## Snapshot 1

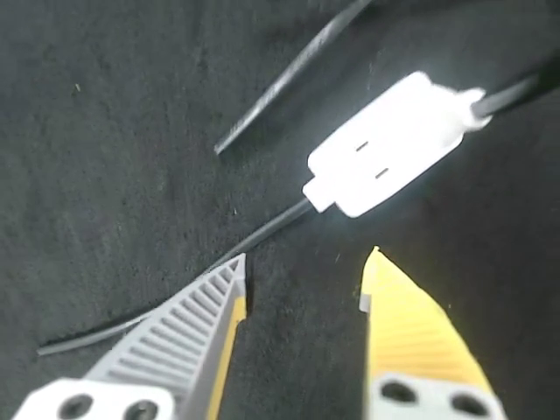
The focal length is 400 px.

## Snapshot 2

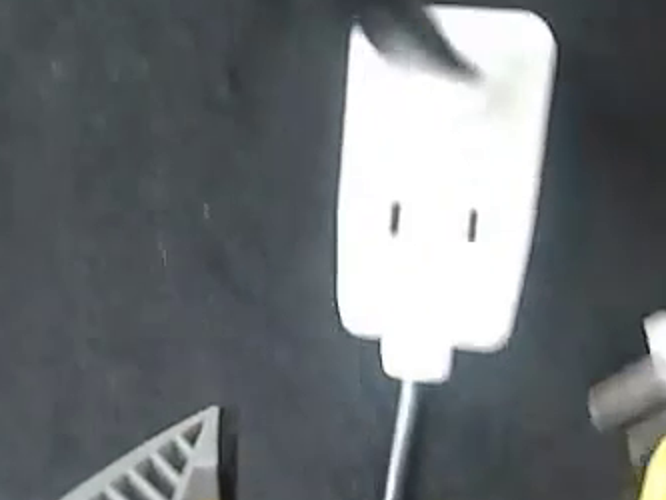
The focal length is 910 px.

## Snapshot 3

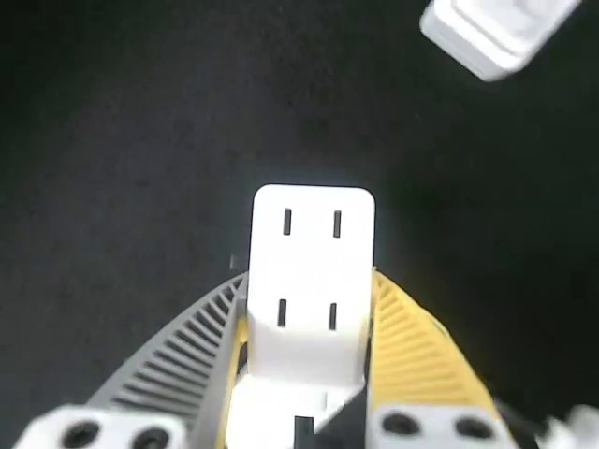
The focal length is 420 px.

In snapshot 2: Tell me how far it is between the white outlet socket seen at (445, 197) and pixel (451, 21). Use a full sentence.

Going straight from the white outlet socket seen at (445, 197) to pixel (451, 21) covers 28 millimetres.

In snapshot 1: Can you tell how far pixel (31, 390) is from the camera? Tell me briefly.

In camera coordinates, pixel (31, 390) has a depth of 169 millimetres.

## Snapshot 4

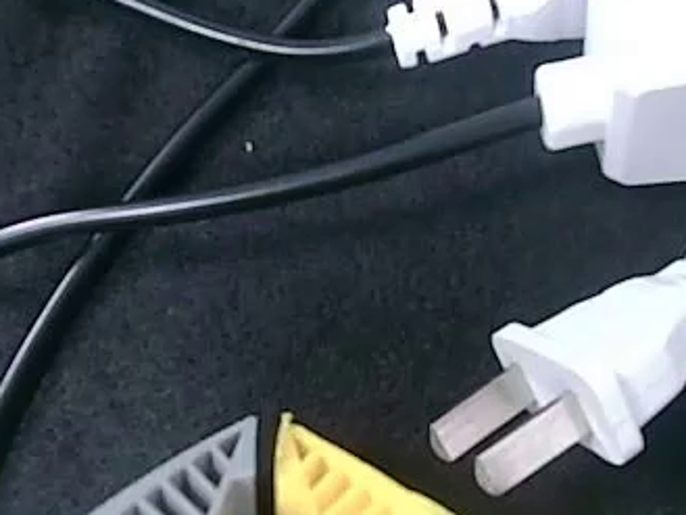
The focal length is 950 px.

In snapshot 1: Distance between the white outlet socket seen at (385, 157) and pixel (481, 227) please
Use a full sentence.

The straight-line distance between the white outlet socket seen at (385, 157) and pixel (481, 227) is 60 millimetres.

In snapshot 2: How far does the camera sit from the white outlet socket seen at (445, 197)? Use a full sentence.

The camera is separated from the white outlet socket seen at (445, 197) by 147 millimetres.

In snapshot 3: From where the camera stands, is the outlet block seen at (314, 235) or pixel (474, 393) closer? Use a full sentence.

Comparing how far the outlet block seen at (314, 235) and pixel (474, 393) are from the camera, the nearer is pixel (474, 393).

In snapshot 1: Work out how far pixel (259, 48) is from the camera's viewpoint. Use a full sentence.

Relative to the camera, pixel (259, 48) sits at a depth of 149 millimetres.

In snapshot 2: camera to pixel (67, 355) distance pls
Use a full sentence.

From where the picture was taken, pixel (67, 355) is about 166 millimetres away.

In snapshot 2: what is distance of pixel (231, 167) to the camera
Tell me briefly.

The camera sees pixel (231, 167) at a depth of 160 millimetres.

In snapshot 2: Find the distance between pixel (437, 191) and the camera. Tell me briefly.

Measured from the camera, pixel (437, 191) is 147 millimetres away.

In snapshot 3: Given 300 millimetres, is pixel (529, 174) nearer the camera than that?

yes

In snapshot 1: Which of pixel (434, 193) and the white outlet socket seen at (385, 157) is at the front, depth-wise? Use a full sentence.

In the depth comparison of pixel (434, 193) and the white outlet socket seen at (385, 157), the closer one is the white outlet socket seen at (385, 157).

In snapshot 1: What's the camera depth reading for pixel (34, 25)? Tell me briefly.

Pixel (34, 25) lies at roughly 146 millimetres from the camera.

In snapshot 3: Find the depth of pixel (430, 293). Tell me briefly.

The z-distance from the camera to pixel (430, 293) is 146 millimetres.

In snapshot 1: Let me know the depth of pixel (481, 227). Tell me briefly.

Looking through the camera, pixel (481, 227) is about 164 millimetres away.

